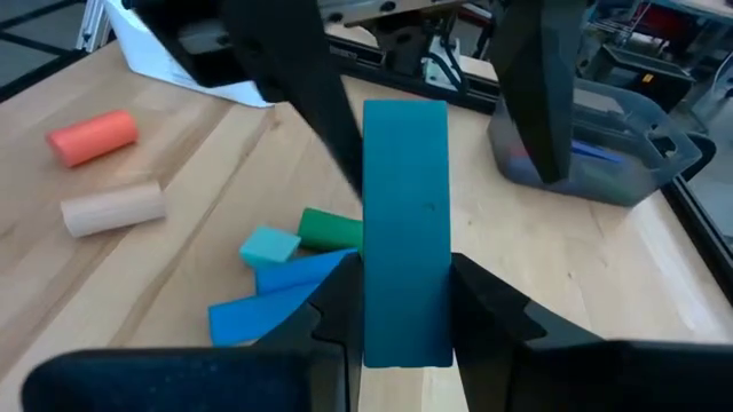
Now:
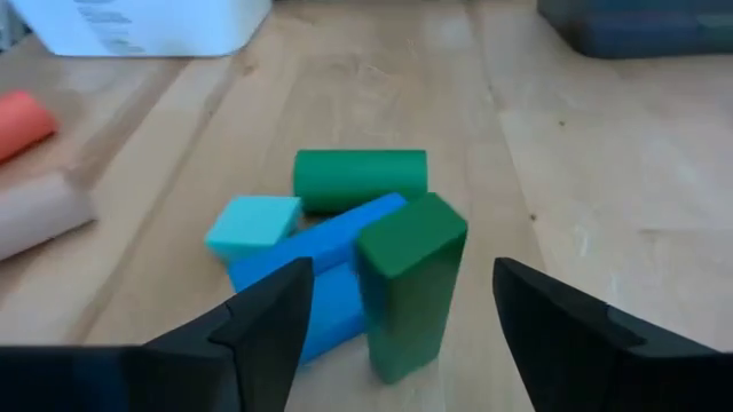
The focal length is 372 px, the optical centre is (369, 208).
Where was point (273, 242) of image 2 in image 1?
[281, 261]
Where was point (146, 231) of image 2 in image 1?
[198, 232]
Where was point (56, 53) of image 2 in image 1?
[134, 70]
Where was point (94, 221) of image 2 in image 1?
[164, 217]
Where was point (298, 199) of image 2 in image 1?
[299, 238]
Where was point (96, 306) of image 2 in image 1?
[167, 273]
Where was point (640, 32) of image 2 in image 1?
[538, 173]
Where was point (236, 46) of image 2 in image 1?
[267, 105]
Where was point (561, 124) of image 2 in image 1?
[469, 223]
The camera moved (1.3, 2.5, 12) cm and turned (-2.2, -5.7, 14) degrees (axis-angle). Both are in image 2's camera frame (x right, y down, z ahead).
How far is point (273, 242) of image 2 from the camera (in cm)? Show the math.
Same point in image 1: (281, 261)
Lens distortion: small
With the camera's turn undone = (281, 261) rotated by (2.2, 5.7, -14) degrees = (333, 261)
Parallax in x = 333 - 273 = 60 px
Pixels from centre = 333 - 369 = -36 px
Depth = (focal length × move right - pixels from centre × move ahead) / parallax = (372 × 1.3 - (-36) × 12) / 60 = (483.6 - (-432)) / 60 = 915.6 / 60 = 15.3 cm
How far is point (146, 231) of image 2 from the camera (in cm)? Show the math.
Same point in image 1: (198, 232)
Lens distortion: small
With the camera's turn undone = (198, 232) rotated by (2.2, 5.7, -14) degrees = (250, 252)
Parallax in x = 250 - 146 = 104 px
Pixels from centre = 250 - 369 = -119 px
Depth = (focal length × move right - pixels from centre × move ahead) / parallax = (372 × 1.3 - (-119) × 12) / 104 = (483.6 - (-1428)) / 104 = 1911.6 / 104 = 18.4 cm
